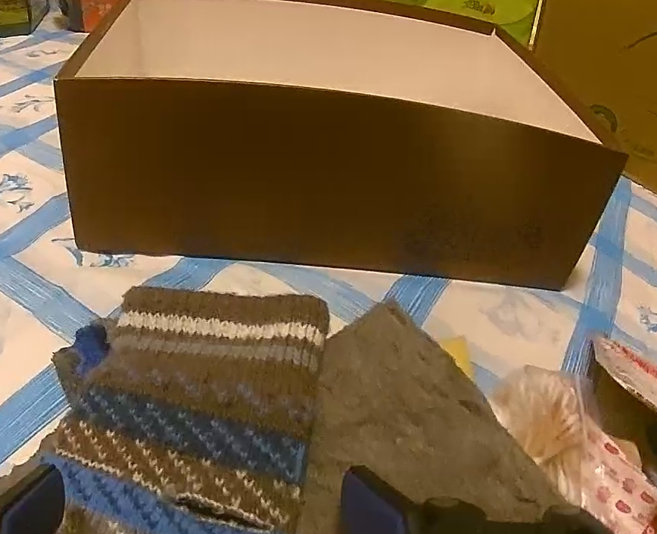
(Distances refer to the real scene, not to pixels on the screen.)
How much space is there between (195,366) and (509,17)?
1.786 feet

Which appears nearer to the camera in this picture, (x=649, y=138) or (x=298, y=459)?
(x=298, y=459)

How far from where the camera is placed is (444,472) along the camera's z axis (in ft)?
0.516

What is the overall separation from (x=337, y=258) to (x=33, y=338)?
187mm

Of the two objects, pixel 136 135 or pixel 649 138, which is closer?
pixel 136 135

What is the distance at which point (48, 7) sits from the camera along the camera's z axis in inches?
27.99

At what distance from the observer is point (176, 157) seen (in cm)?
29.7

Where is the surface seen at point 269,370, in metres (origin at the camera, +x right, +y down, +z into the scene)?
(-0.020, 0.035, 0.190)

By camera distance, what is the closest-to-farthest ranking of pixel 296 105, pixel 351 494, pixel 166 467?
pixel 351 494
pixel 166 467
pixel 296 105

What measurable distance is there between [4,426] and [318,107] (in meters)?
0.225

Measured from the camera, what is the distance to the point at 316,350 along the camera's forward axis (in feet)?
0.655

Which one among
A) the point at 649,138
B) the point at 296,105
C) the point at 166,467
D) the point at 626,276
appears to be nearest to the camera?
the point at 166,467

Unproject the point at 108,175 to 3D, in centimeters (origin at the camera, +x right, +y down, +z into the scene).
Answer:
(-12.2, -5.4, 30.0)

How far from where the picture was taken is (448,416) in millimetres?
169

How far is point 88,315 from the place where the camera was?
29.5 cm

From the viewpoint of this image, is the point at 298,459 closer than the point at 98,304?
Yes

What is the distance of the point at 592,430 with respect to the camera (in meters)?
0.253

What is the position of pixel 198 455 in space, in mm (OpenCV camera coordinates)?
(-41, 61, 172)

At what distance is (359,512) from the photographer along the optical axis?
129 mm

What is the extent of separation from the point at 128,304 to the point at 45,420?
0.081 metres

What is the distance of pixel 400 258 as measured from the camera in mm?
358

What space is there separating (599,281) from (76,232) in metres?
0.380

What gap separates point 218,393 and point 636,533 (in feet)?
0.690
